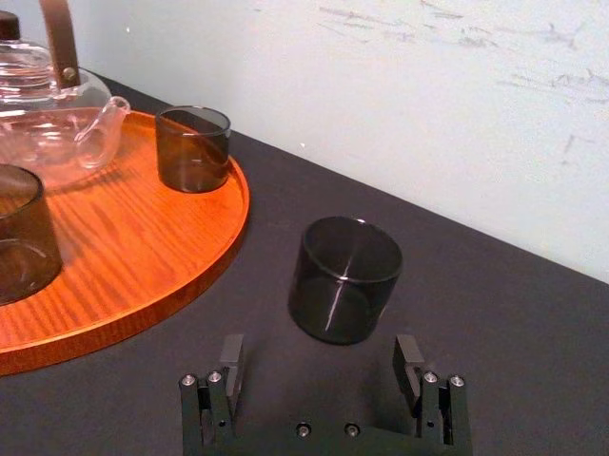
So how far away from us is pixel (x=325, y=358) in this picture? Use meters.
0.233 m.
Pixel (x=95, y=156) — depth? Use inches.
12.0 in.
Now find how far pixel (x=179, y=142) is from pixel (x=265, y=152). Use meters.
0.151 m.
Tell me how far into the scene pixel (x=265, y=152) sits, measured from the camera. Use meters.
0.456 m.
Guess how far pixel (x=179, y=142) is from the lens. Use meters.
0.319 m.
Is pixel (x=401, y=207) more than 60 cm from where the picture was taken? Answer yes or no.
No.
